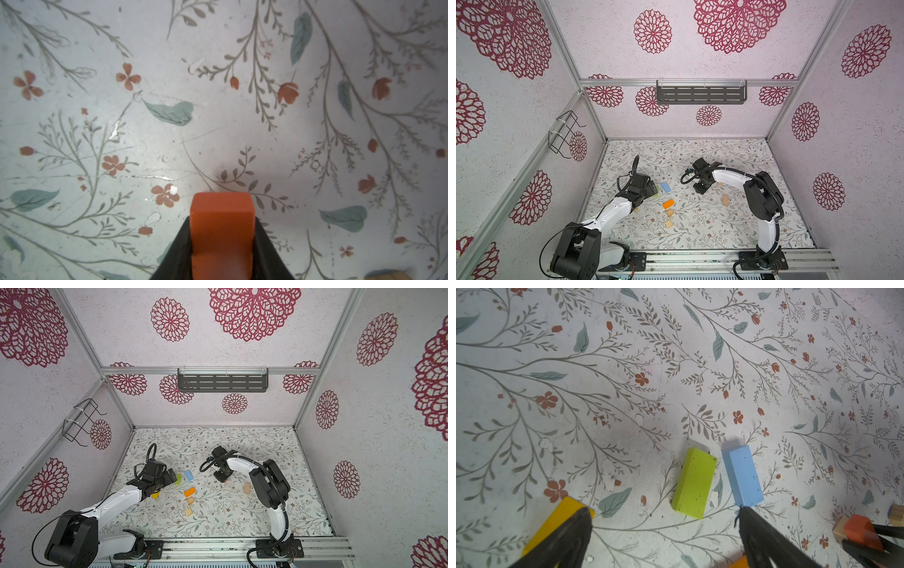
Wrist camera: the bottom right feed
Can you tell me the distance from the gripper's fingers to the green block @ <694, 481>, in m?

roughly 0.070 m

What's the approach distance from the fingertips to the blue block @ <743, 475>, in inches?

Estimated 2.8 in.

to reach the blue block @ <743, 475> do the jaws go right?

Yep.

